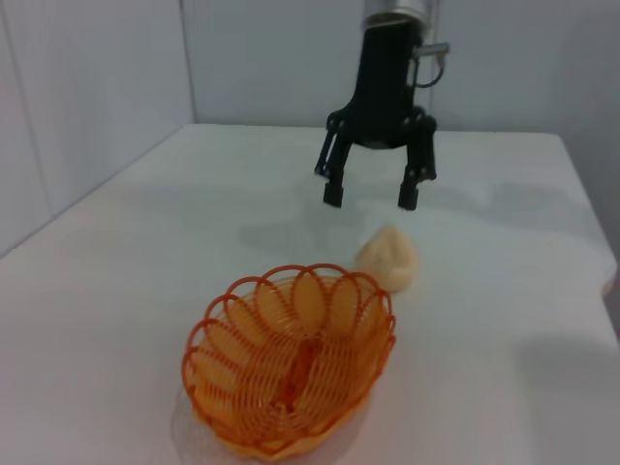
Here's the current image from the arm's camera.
i need the depth for the point at (478,137)
Give it in centimetres. Format: JSON
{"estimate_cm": 90.7}
i need the depth for the point at (399,431)
Give it in centimetres. Format: JSON
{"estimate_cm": 41.0}
i need the depth for the point at (157,351)
Give it in centimetres. Format: JSON
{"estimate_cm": 48.9}
i need the depth for the point at (208,198)
Give it in centimetres. Format: JSON
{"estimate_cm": 74.2}
i need the depth for the point at (266,286)
Give it in centimetres. Format: JSON
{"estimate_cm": 48.6}
i need the depth for the point at (48,55)
Give it in centimetres. Format: JSON
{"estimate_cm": 65.8}
